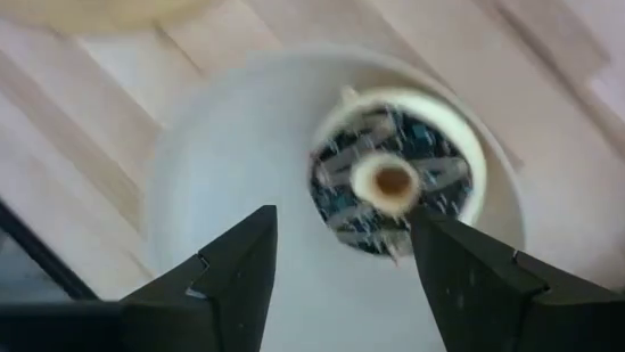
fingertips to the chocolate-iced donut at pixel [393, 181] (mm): 64
